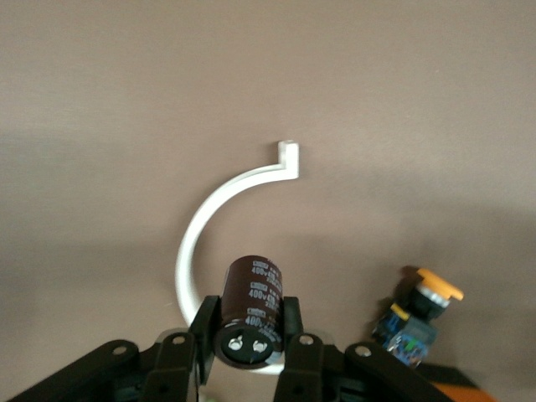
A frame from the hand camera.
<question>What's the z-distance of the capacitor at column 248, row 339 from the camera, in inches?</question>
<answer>Around 4.8 inches</answer>
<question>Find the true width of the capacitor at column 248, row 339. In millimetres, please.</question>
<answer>Around 24 millimetres</answer>
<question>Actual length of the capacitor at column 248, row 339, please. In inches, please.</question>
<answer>Around 2.0 inches</answer>
